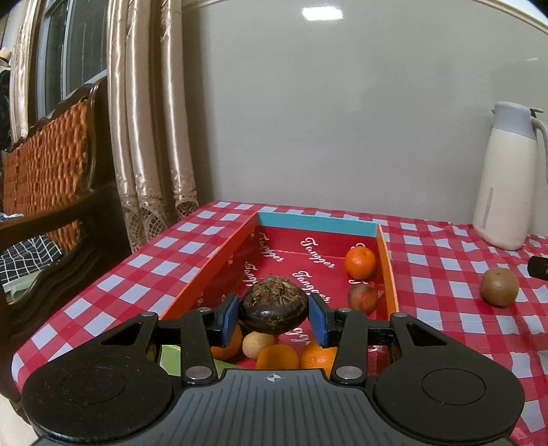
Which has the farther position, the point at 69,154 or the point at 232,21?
the point at 69,154

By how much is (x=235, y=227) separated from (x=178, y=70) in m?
0.394

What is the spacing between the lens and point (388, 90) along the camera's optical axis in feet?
1.359

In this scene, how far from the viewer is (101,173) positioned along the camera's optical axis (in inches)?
22.69

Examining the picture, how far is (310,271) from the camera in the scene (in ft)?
1.037

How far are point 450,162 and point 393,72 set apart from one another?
8.61 inches

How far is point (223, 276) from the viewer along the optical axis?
265 mm

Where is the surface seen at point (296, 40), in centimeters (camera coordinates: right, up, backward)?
(4.5, 41.6, -42.7)

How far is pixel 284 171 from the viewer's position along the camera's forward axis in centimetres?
56.7

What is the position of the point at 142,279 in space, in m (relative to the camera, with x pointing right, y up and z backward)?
(-0.177, -0.057, -0.308)

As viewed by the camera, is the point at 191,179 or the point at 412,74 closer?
the point at 412,74

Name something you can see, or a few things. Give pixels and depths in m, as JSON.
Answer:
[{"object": "pale round fruit", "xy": [257, 344], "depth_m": 0.185}, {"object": "red box", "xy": [316, 222], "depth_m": 0.335}]

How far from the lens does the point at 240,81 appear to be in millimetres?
506

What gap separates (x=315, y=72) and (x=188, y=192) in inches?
15.74

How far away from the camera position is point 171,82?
46.8cm

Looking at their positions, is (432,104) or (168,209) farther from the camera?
(168,209)

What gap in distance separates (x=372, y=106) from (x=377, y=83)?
5.3 cm

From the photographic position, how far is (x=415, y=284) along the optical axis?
28.1 cm
